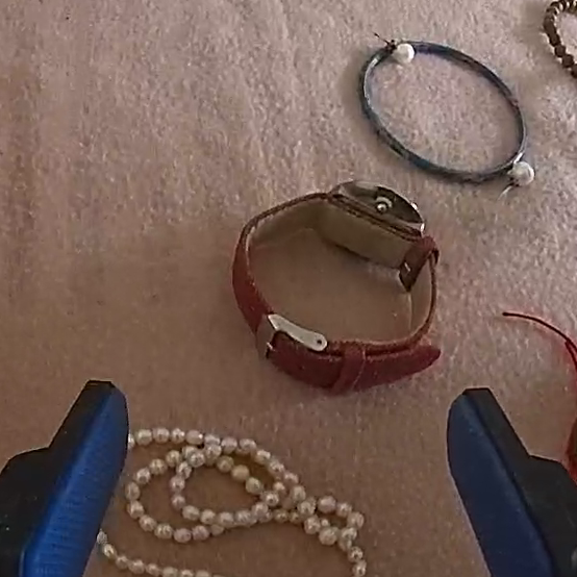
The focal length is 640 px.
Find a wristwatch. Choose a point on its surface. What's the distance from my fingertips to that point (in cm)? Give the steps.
Where the fingertips would meet: at (280, 398), depth ≈ 13.1 cm
Wristwatch: at (374, 222), depth ≈ 18.6 cm
Forward = object depth - fingertip depth = 18.6 - 13.1 = 5.5 cm
Right of the fingertips ≈ 2.7 cm
Down from the fingertips ≈ -3.7 cm
Straight-line distance = √(forward² + right² + down²) = √(5.5² + 2.7² + (-3.7)²) = 7.2 cm
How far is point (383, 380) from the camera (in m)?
0.18
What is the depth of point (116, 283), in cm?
17.9
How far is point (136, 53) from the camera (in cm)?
22.6
